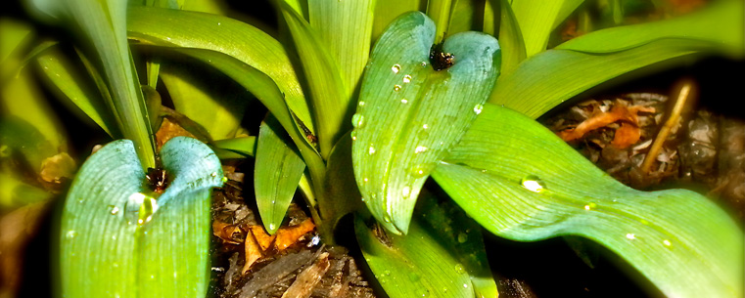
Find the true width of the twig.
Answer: 0.5 cm
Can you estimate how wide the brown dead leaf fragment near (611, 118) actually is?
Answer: 2.5 cm
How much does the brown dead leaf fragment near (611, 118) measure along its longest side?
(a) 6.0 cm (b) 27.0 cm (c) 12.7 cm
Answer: (a) 6.0 cm
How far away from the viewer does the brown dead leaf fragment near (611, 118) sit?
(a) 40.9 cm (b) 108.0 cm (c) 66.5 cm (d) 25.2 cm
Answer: (a) 40.9 cm
